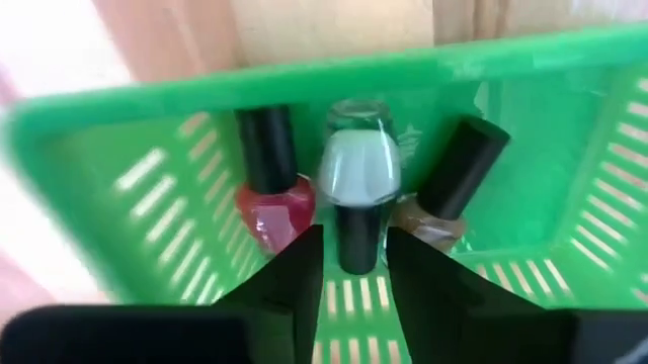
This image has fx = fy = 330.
From the end effector fingertips to the pale mint bottle @ (358, 169) it is 2.6cm.
Seen from the wrist camera, the red bottle @ (273, 206) is offset from the fingertips by 2.7cm to the left.
The side of the gripper that the brownish bottle @ (435, 218) is on is the right.
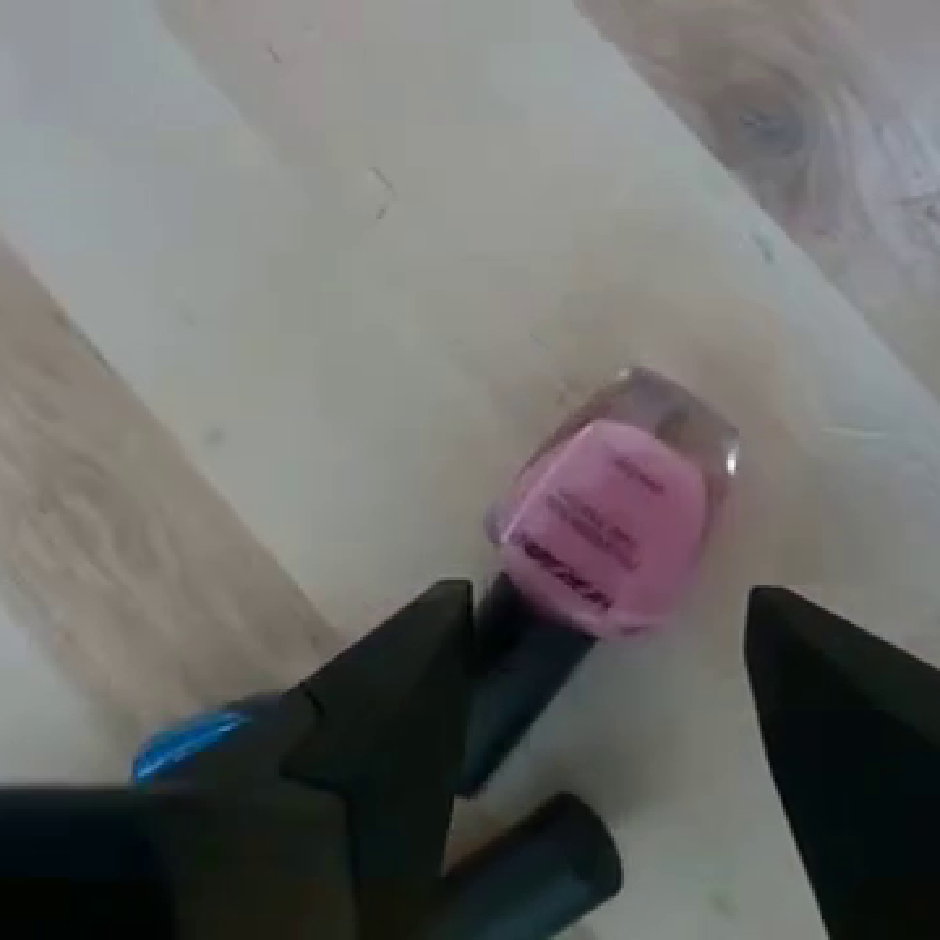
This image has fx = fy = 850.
From the end effector fingertips to the dark cap @ (518, 669) it is 1.8cm.
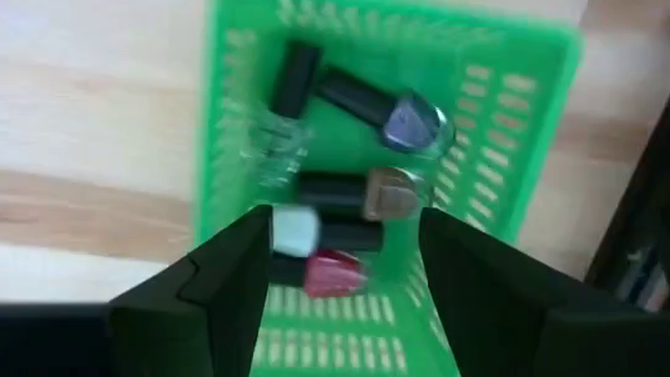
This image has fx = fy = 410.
From the end effector fingertips to the green basket @ (534, 90) it is 8.0cm.
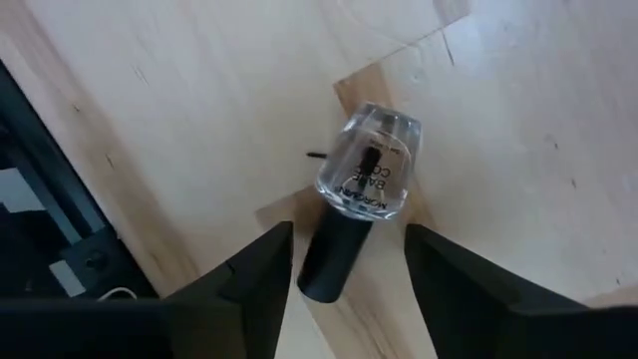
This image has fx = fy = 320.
From the end effector fingertips to the nail polish bottle @ (361, 189) it is 2.8cm.
